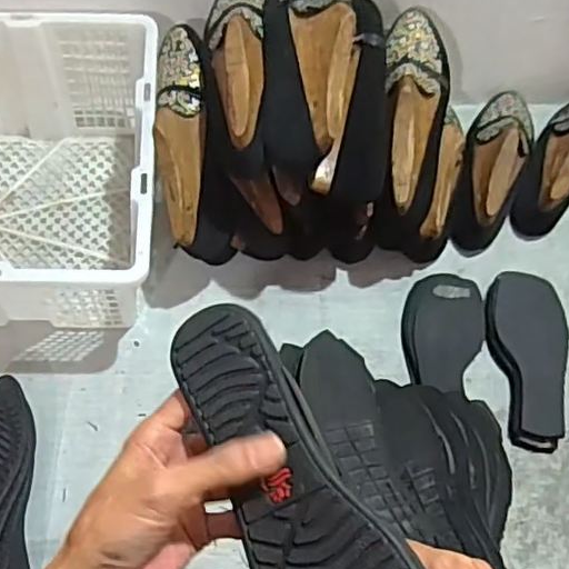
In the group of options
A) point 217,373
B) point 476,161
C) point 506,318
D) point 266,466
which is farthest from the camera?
point 476,161

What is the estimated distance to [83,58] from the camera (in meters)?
0.839

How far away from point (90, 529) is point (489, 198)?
2.190 ft

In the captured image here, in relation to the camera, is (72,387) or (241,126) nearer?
(241,126)

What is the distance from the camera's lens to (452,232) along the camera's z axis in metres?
0.884

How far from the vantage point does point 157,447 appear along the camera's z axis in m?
0.366

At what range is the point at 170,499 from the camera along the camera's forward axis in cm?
32.1

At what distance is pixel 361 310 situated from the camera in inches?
32.85

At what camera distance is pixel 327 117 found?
25.87 inches

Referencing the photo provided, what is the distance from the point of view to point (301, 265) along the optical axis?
86.5 centimetres

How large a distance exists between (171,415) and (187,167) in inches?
16.37

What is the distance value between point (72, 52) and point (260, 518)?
67.5cm

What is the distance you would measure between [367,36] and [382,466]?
0.441 meters

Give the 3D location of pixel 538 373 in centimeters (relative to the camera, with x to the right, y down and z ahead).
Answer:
(28.2, 10.9, 78.7)

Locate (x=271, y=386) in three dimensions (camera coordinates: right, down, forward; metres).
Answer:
(-0.008, 0.058, 0.363)

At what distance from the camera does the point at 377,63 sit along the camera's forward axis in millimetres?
749

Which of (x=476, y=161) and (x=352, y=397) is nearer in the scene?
(x=352, y=397)

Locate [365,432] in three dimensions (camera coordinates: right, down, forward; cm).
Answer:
(8.2, 15.9, 69.4)

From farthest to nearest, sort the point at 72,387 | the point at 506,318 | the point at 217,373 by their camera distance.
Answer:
the point at 506,318, the point at 72,387, the point at 217,373

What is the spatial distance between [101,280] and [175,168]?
0.153m

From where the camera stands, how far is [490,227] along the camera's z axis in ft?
2.794

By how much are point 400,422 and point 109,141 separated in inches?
20.83
